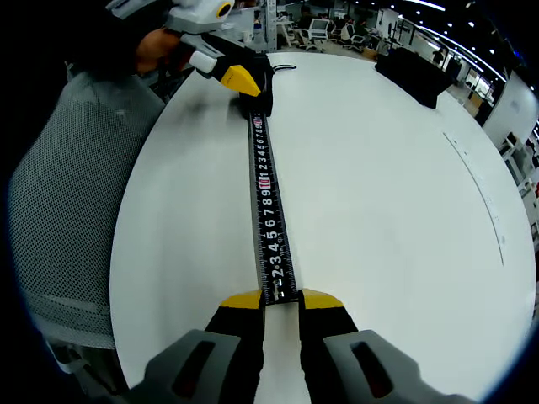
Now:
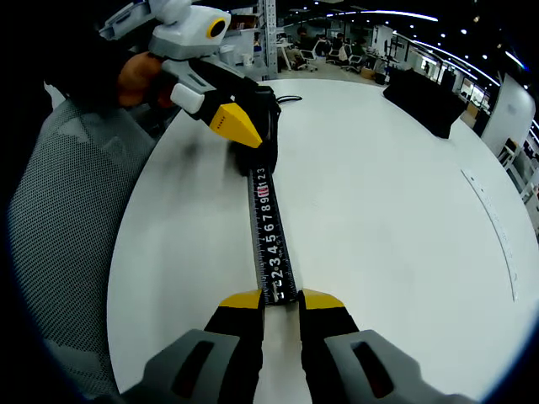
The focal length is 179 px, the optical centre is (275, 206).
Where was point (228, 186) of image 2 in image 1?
[230, 130]
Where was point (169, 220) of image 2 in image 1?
[179, 158]
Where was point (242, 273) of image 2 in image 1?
[239, 188]
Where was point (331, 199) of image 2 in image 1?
[315, 138]
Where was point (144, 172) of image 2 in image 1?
[154, 128]
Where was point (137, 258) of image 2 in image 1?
[148, 192]
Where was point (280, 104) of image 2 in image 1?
[276, 71]
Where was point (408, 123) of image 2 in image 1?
[397, 93]
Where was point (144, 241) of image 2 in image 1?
[155, 177]
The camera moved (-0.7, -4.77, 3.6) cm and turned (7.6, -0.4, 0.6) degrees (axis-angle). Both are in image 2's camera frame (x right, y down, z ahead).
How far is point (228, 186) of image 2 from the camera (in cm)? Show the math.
Match in image 1: (230, 130)
Lens distortion: too large to triangulate
Depth by eye ≈ 19.2 cm
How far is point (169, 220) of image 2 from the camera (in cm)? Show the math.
Match in image 1: (179, 158)
Lens distortion: too large to triangulate
Depth by eye ≈ 16.9 cm
